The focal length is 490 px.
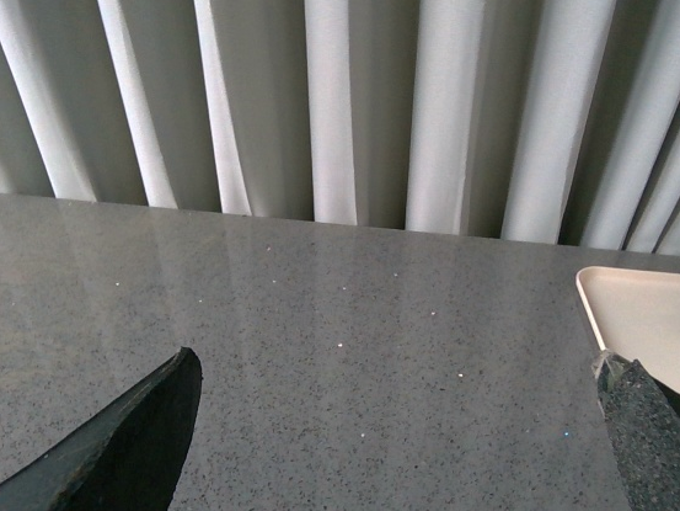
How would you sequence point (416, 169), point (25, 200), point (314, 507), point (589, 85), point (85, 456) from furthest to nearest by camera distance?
point (25, 200)
point (416, 169)
point (589, 85)
point (314, 507)
point (85, 456)

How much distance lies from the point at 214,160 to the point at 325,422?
0.456 metres

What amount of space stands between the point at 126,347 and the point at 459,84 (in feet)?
1.493

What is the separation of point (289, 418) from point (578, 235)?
0.481m

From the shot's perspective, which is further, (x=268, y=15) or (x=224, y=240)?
(x=224, y=240)

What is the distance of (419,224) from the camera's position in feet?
2.254

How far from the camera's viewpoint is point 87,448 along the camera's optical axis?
0.070 meters

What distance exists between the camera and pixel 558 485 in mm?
342

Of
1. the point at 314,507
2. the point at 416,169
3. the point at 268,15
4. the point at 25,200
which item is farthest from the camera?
the point at 25,200

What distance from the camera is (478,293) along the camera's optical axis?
1.801 ft

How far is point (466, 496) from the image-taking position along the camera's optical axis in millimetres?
336

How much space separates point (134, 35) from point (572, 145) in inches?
21.02

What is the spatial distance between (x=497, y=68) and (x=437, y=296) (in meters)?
0.275

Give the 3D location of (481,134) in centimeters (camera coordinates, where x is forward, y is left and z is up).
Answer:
(60.8, -17.6, 15.0)

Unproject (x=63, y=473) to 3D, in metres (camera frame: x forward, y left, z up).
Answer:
(0.066, 0.037, -0.029)

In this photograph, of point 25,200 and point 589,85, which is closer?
point 589,85

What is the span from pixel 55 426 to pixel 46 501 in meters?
0.398

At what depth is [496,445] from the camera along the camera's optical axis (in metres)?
0.373

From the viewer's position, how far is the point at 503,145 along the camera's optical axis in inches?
24.90

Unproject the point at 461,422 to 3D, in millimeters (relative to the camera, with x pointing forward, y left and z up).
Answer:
(392, -98, -135)

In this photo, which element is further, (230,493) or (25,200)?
(25,200)

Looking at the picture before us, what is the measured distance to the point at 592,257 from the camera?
61.7cm

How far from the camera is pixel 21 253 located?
0.641 m
